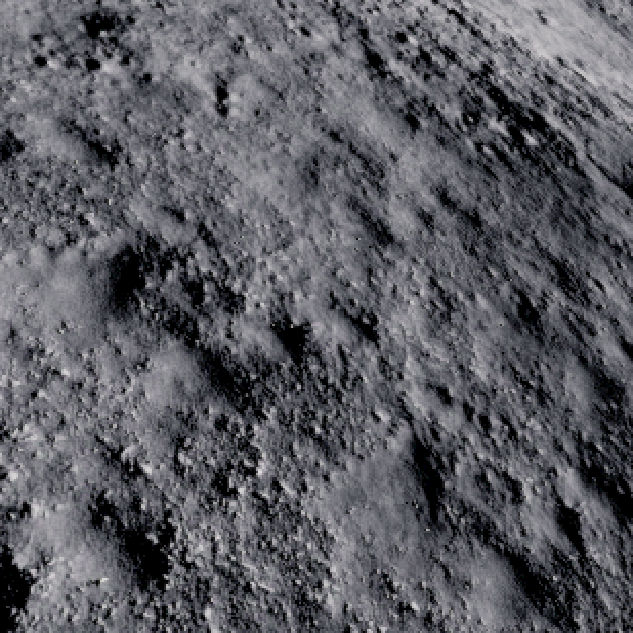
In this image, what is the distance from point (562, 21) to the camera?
32569 mm

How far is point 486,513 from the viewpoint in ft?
23.4

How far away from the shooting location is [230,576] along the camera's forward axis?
587cm

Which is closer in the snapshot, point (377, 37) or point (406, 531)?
point (406, 531)

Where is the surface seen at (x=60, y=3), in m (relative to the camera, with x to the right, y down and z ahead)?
(-3.86, -4.79, 12.57)

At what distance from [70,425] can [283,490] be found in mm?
2040

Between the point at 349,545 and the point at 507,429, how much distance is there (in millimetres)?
2969

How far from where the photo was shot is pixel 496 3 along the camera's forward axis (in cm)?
2906

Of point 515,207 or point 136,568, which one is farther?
point 515,207

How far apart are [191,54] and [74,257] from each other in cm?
600

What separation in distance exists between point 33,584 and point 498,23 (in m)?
25.4

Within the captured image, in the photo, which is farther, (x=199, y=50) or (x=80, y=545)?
(x=199, y=50)

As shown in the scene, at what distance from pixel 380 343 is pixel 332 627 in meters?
3.96

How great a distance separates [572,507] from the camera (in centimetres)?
755

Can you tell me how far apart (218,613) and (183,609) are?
29 cm

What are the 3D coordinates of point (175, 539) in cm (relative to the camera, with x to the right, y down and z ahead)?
(-125, 204, 601)

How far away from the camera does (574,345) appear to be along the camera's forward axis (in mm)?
9966

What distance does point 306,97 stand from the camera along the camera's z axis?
13.2m

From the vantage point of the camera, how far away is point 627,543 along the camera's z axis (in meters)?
7.34

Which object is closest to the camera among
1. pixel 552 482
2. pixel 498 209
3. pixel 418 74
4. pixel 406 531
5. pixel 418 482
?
pixel 406 531

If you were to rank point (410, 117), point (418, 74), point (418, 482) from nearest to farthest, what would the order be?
point (418, 482)
point (410, 117)
point (418, 74)

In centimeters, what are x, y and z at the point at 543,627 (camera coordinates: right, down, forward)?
(237, 328, 620)

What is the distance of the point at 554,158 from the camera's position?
1540 cm
